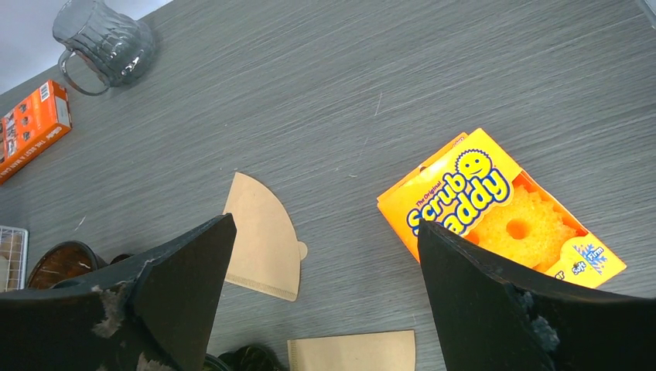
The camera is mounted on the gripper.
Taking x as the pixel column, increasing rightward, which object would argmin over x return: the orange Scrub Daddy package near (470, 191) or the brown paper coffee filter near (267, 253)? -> the brown paper coffee filter
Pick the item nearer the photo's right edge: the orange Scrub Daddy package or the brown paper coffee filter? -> the orange Scrub Daddy package
